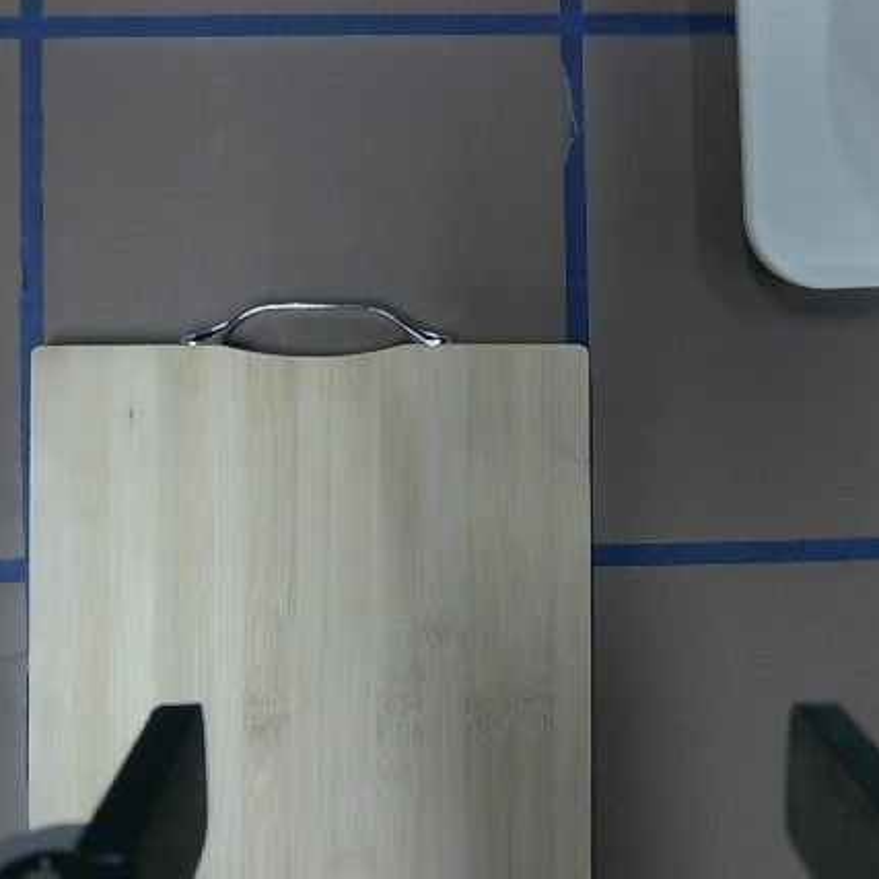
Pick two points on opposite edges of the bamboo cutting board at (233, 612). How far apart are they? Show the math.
Physical size ~ 24.2 cm
Edges: (29, 612), (587, 612)
Size in the image = 587 - 29 = 558 px
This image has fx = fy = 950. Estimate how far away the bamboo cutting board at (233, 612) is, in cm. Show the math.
Distance from the camera = focal length * physical size / size in the image = 950 * 24.2 / 558 = 41.2 cm
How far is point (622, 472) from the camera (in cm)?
42.9
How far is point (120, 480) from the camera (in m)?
0.413
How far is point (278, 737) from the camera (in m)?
0.413
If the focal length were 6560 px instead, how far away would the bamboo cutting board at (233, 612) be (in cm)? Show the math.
Distance from the camera = focal length * physical size / size in the image = 6560 * 24.2 / 558 = 284.5 cm
